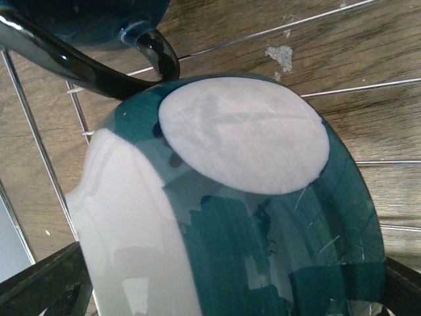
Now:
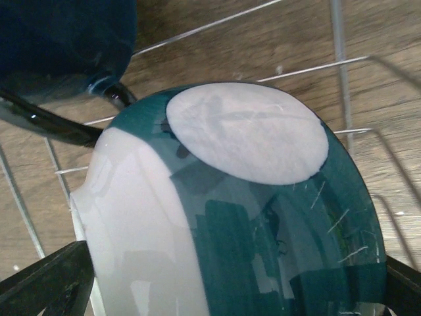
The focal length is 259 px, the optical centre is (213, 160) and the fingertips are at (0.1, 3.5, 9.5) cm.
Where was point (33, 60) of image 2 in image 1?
out of view
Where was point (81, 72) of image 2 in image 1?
[113, 11]
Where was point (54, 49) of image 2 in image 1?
out of view
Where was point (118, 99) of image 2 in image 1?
[152, 50]
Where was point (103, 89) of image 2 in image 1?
[136, 36]
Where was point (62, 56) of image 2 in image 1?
out of view
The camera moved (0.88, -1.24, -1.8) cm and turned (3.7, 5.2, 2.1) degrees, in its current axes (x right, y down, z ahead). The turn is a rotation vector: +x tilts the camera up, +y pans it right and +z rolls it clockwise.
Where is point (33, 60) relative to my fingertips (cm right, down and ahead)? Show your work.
Same point in image 1: out of view, so can't triangulate
Depth ≈ 9.5 cm
Right of the camera = (x - centre x) * depth / focal length = (33 - 213) * 9.5 / 259 = -6.6 cm
Down from the camera = (y - centre y) * depth / focal length = (60 - 160) * 9.5 / 259 = -3.7 cm
Offset = (right, down, depth) - fingertips = (-6.6, -3.7, 9.5) - (0.1, 3.5, 9.5) = (-6.7, -7.2, 0.0) cm
Between the fingers? no
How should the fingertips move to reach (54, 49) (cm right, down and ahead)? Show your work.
Same point in image 1: out of view, so can't triangulate
Depth ≈ 9.9 cm
Right of the camera = (x - centre x) * depth / focal length = (54 - 213) * 9.9 / 259 = -6.1 cm
Down from the camera = (y - centre y) * depth / focal length = (49 - 160) * 9.9 / 259 = -4.2 cm
Offset = (right, down, depth) - fingertips = (-6.1, -4.2, 9.9) - (0.1, 3.5, 9.5) = (-6.2, -7.7, 0.4) cm
Between the fingers? no
